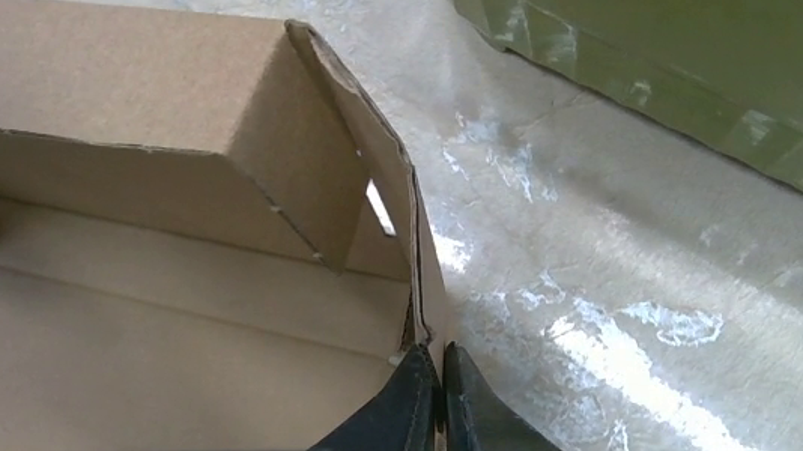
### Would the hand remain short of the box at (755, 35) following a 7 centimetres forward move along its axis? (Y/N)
N

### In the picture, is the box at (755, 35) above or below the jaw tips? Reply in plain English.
The box at (755, 35) appears above the jaw tips in the picture.

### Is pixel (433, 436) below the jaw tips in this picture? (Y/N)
Y.

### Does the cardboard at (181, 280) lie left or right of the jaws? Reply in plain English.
I'm going with left.

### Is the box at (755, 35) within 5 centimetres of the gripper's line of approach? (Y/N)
N

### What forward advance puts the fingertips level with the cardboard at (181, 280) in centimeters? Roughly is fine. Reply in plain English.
7 centimetres more.

